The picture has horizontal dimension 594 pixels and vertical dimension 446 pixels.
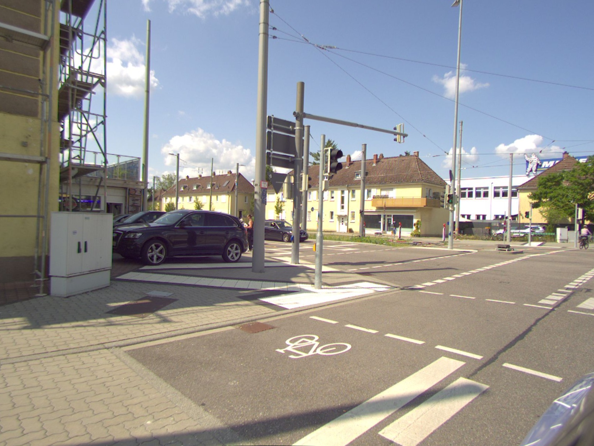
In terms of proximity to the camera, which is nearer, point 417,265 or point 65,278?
point 65,278

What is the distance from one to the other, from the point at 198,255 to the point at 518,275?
9.63 meters

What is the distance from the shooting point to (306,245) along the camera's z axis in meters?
22.4

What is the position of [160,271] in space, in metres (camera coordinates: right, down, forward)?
(-3.44, 1.18, 9.08)

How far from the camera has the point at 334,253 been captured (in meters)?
17.7

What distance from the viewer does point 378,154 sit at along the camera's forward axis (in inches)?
2074

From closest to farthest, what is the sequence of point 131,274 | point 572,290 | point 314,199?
point 131,274, point 572,290, point 314,199

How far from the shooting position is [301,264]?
12742 mm

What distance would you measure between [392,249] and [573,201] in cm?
2860

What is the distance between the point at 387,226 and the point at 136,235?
137 ft

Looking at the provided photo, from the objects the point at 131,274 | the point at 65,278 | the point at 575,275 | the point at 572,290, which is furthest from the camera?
the point at 575,275

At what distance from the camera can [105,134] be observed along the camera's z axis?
8184mm

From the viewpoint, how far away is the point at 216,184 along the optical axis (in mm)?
74312

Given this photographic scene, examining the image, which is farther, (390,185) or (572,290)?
(390,185)

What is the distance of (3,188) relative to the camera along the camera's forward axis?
6.59 m

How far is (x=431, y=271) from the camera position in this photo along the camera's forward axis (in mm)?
12338

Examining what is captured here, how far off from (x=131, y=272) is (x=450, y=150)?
20.5m

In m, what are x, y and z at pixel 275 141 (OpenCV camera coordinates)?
(-0.77, -2.80, 13.02)

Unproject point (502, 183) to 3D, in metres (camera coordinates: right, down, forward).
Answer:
(37.90, -7.04, 71.13)

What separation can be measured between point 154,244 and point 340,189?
143ft

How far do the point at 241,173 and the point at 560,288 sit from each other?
68.1 meters

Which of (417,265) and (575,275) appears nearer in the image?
(575,275)

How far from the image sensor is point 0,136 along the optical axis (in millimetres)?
6549
